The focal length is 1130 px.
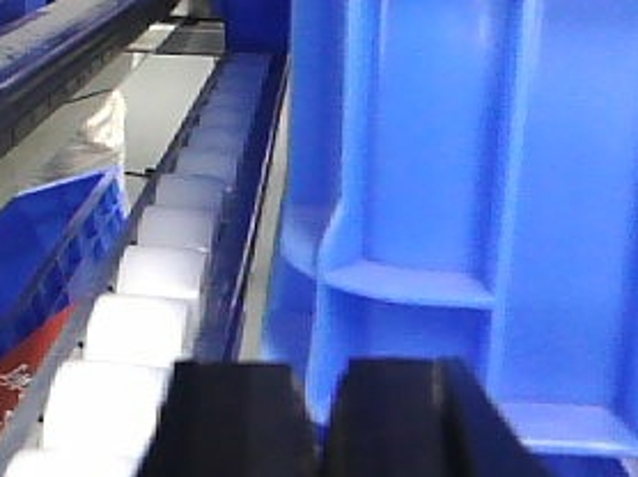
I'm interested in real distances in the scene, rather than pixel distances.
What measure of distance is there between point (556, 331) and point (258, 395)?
0.128 metres

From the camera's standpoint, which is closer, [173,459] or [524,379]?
[173,459]

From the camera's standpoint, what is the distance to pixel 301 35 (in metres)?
0.235

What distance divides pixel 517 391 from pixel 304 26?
0.085 metres

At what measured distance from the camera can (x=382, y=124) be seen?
8.09 inches

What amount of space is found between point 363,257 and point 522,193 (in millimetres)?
33

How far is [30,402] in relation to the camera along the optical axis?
0.292m

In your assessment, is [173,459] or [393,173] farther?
[393,173]

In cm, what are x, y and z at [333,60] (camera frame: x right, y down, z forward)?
(0.3, -3.5, 22.1)

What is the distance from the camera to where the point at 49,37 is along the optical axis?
1.697ft

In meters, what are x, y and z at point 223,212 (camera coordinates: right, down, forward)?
(-0.035, -0.010, 0.422)

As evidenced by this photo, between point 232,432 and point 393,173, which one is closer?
point 232,432

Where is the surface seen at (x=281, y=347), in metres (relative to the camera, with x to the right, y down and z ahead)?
(-0.009, 0.025, 0.267)

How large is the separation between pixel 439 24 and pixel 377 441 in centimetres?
11.5

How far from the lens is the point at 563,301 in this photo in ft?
0.707

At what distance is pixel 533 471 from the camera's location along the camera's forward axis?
0.091 metres

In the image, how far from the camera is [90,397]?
283mm

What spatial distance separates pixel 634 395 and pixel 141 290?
5.89 inches

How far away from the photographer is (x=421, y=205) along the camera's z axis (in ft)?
0.693

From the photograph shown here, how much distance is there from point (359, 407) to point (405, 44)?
0.109 m

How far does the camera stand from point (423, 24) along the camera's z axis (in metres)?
0.196
